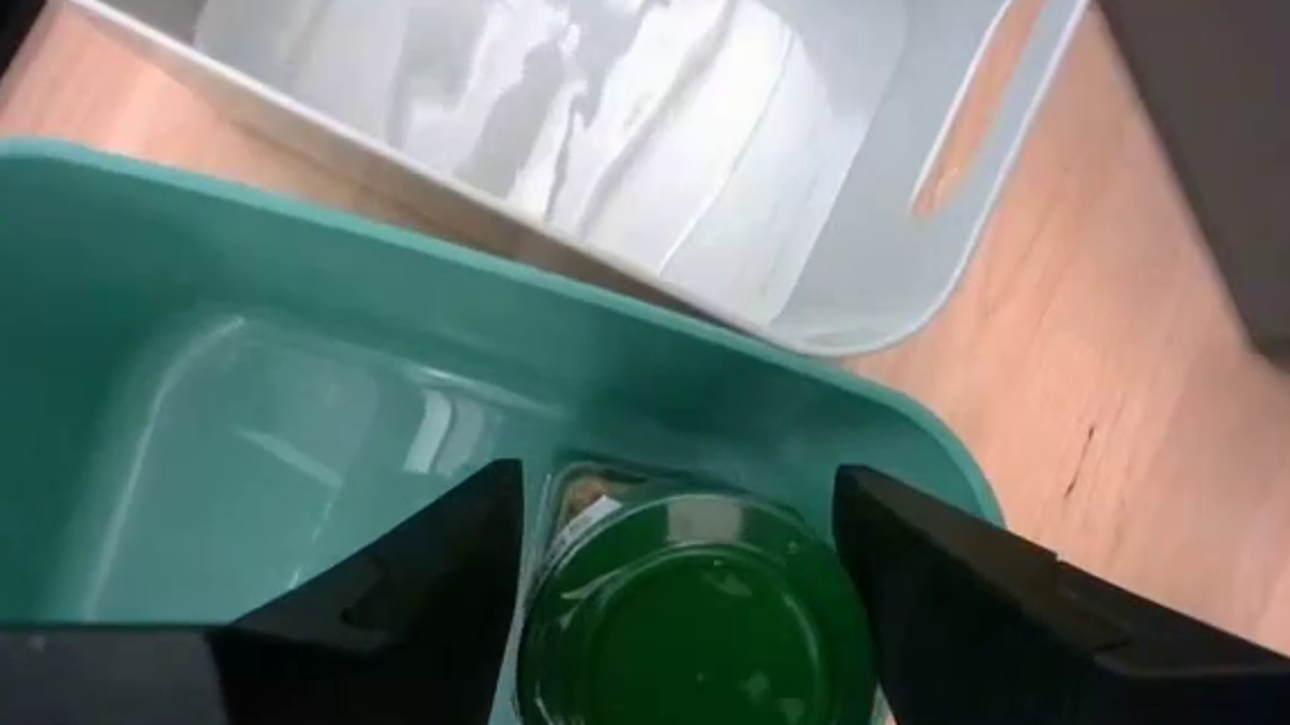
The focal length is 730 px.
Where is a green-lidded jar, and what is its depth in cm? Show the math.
Location: (694, 667)
Endpoints: (527, 627), (866, 627)
Apparent span = 866 − 527 = 339 px
True span ≈ 4.4 cm
Distance = focal length × true span / apparent span = 730 × 4.4 / 339 = 9.5 cm
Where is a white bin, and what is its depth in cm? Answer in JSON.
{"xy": [690, 107], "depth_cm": 20.6}
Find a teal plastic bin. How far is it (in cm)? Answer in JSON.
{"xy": [218, 367], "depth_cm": 19.2}
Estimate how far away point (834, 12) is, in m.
0.210
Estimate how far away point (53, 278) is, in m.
0.146
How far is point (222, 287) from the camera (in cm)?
17.4
